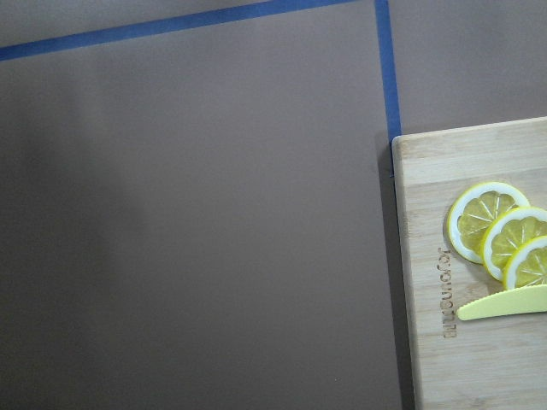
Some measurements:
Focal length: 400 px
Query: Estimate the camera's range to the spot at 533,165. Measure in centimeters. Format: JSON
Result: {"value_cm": 27.8}
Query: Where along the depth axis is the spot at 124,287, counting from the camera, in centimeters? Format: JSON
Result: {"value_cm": 31.4}
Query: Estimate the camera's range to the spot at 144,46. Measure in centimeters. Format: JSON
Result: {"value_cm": 29.5}
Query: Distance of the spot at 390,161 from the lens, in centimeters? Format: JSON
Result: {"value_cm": 29.6}
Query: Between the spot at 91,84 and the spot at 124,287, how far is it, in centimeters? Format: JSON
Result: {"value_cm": 15.8}
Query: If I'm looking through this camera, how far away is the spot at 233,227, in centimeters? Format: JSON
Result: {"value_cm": 30.7}
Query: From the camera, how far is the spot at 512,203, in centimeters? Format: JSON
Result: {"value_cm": 27.8}
